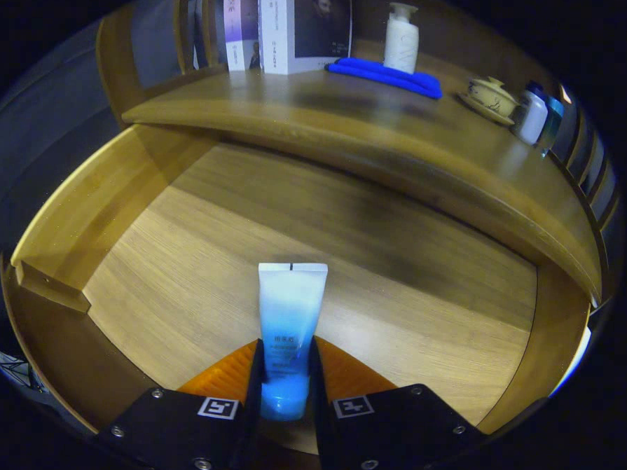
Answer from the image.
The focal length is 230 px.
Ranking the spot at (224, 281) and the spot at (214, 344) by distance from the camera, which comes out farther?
The spot at (224, 281)
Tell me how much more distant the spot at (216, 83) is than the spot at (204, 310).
25 mm
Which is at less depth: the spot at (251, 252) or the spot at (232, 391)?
The spot at (232, 391)
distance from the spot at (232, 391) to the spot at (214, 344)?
84 mm
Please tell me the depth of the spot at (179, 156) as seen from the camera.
221 mm
